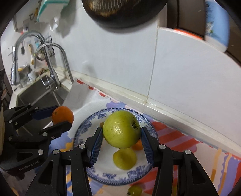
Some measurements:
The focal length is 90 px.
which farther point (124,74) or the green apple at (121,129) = Point (124,74).
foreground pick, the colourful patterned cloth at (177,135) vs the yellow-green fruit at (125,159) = The yellow-green fruit.
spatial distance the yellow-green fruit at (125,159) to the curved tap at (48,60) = 54.0 cm.
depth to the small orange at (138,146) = 19.1 cm.
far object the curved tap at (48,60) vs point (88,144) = The curved tap at (48,60).
